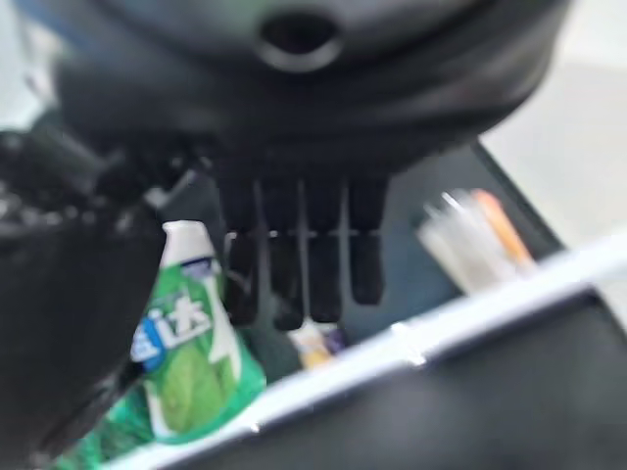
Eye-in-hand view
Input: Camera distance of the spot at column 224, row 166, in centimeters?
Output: Maybe 7.1 centimeters.
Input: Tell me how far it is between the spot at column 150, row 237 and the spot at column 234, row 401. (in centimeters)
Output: Somewhere around 7.6 centimeters.
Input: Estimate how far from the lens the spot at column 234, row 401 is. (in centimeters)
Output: It's about 11.1 centimeters away.
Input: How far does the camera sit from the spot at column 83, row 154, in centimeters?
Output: Its depth is about 6.0 centimeters.
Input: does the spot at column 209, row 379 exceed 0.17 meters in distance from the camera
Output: no
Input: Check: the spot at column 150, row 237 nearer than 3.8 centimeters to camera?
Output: no
